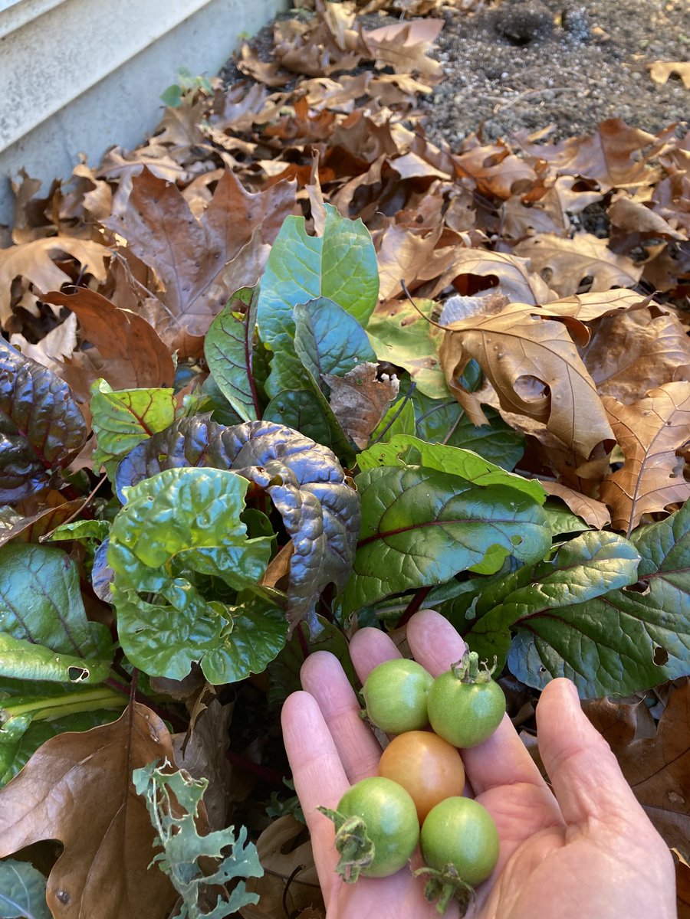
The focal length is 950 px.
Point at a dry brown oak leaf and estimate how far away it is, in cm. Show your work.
Position in the image: (203, 240)
Edge pixels: (133, 252), (294, 210)
Size in the image = √((294 - 133)² + (252 - 210)²) = 166 px
True size ≈ 8.4 cm
Distance from the camera = focal length · true size / size in the image = 950 · 8.4 / 166 = 48.1 cm
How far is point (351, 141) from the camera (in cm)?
59.0
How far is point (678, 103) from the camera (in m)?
0.667
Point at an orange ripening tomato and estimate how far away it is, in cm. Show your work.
Position in the image: (423, 768)
Edge pixels: (390, 741), (458, 795)
Size in the image = √((458 - 390)² + (795 - 741)²) = 87 px
True size ≈ 2.6 cm
Distance from the camera = focal length · true size / size in the image = 950 · 2.6 / 87 = 28.4 cm
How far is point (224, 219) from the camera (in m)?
0.490
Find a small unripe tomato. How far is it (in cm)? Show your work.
Position in the image: (374, 829)
Edge pixels: (365, 876), (385, 778)
Size in the image = √((385 - 365)² + (876 - 778)²) = 100 px
True size ≈ 2.8 cm
Distance from the camera = focal length · true size / size in the image = 950 · 2.8 / 100 = 26.6 cm
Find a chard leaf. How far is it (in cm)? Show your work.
Position in the image: (284, 483)
Edge pixels: (173, 424), (353, 551)
Size in the image = √((353 - 173)² + (551 - 424)²) = 220 px
True size ≈ 7.1 cm
Distance from the camera = focal length · true size / size in the image = 950 · 7.1 / 220 = 30.7 cm
